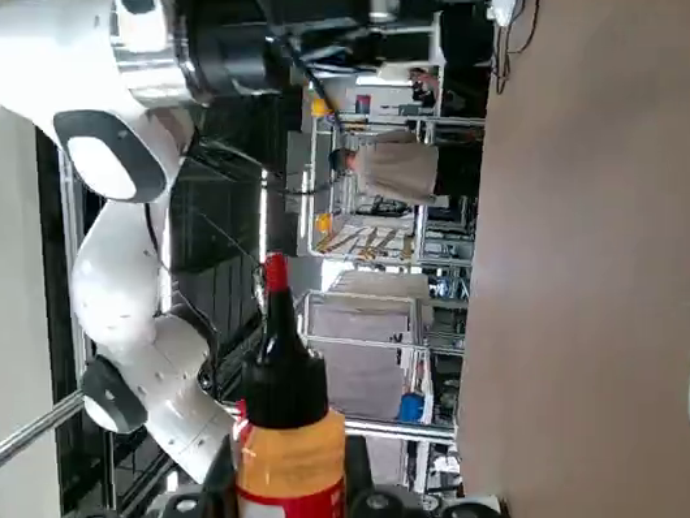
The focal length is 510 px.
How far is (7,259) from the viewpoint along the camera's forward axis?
2.56 meters

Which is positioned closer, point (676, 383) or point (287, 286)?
point (287, 286)

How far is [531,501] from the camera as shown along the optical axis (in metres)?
0.64

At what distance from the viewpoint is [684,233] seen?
352 millimetres

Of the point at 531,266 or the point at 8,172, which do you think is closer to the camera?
the point at 531,266

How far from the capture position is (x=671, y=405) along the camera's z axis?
1.144 ft

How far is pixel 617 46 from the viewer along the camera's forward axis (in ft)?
1.64

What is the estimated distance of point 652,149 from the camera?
40.9cm

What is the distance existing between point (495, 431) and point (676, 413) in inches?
22.58

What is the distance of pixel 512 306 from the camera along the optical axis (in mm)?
834

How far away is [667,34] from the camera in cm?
40.5

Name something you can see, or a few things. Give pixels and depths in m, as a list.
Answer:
- oil bottle (294,452): 0.121 m

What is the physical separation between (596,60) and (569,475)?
440 millimetres

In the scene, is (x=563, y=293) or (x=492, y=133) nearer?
(x=563, y=293)

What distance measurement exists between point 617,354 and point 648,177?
0.15 meters

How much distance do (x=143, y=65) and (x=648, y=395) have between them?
45.1 centimetres

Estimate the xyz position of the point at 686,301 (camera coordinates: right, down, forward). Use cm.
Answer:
(22.7, 2.8, 34.1)

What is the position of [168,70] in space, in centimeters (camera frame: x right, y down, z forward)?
(-13.2, -14.1, 37.6)
